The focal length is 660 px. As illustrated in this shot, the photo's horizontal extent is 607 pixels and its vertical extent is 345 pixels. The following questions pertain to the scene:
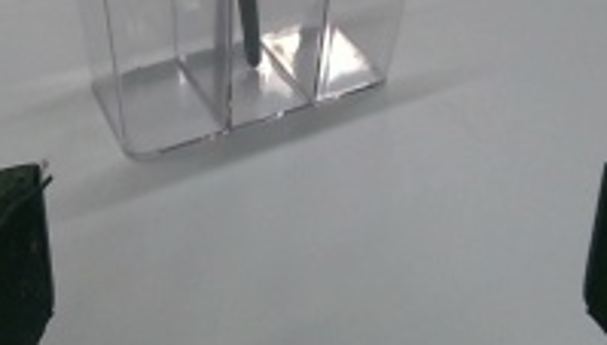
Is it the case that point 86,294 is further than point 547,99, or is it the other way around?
point 547,99

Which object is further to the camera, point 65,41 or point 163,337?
point 65,41

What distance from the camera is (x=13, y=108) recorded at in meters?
0.28

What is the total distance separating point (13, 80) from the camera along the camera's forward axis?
0.959 ft

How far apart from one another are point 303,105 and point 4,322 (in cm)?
22.0

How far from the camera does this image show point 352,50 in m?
0.28

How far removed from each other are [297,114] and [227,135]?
0.111 ft

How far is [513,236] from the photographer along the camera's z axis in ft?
0.83

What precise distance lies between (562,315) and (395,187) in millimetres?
75

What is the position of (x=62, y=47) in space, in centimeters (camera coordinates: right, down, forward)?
(-11.7, -6.1, 31.2)

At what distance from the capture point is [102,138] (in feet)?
0.89

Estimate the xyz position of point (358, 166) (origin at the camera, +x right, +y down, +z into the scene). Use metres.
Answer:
(0.022, -0.003, 0.273)

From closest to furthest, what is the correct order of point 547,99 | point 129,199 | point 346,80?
point 129,199 < point 346,80 < point 547,99

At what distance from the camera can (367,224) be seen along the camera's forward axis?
9.89 inches

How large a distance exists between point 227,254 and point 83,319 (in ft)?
0.17

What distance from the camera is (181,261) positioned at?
231mm

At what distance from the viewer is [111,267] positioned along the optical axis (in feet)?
0.74

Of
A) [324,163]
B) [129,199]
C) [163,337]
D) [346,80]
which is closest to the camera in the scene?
[163,337]

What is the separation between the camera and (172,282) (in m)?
0.23

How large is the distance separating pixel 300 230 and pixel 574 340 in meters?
0.10

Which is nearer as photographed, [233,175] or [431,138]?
[233,175]

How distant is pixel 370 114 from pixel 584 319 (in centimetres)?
11.8

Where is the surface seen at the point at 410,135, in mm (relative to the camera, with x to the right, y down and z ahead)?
(45, -16, 289)
